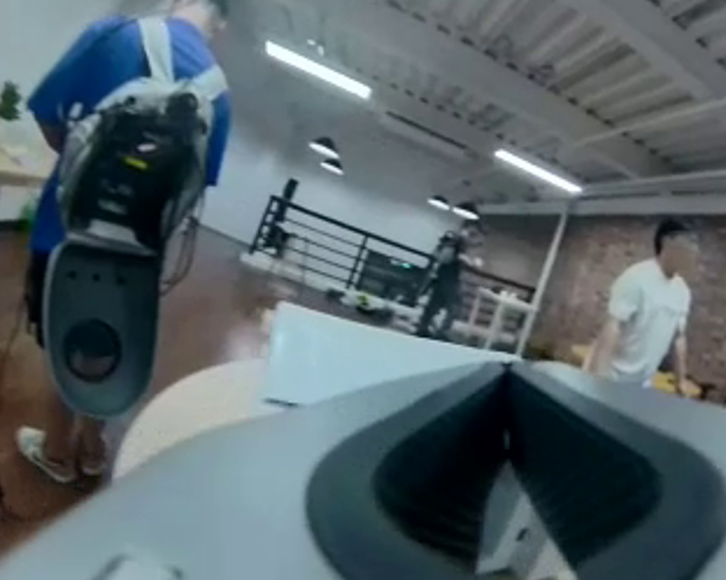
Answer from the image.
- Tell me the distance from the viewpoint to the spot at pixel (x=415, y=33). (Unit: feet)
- Maybe 8.0 feet.
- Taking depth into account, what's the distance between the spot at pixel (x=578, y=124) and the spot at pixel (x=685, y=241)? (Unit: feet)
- Straight line: 7.2 feet.
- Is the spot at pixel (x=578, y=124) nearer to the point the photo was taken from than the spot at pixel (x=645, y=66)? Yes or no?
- no
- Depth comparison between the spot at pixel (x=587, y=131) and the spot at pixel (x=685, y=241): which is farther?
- The spot at pixel (x=587, y=131) sits farther back.
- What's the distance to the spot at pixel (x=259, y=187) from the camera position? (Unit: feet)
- 16.0 feet, roughly.
